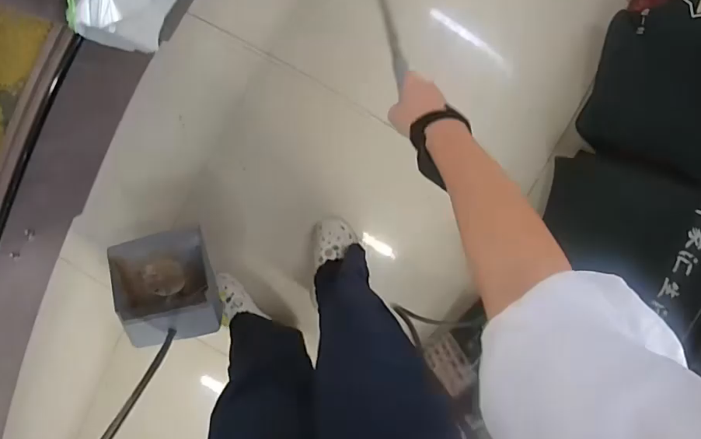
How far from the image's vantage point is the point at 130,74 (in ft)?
3.544

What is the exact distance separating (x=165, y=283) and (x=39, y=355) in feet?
1.729

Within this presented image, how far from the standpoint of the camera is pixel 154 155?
1181mm

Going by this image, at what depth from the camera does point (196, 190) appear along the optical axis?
1.234 m

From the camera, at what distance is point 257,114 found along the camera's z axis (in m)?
1.251

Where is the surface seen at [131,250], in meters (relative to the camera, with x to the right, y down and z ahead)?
(-0.549, 0.072, 1.114)

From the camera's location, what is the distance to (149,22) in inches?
26.77

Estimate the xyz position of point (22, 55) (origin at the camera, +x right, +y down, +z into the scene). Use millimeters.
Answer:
(-529, -289, 622)

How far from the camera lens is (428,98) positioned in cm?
54.0

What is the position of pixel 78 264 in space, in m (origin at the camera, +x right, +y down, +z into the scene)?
(-0.747, 0.112, 1.160)

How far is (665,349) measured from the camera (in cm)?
25.2

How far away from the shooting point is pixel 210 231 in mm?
1243

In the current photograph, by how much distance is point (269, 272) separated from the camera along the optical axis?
51.04 inches
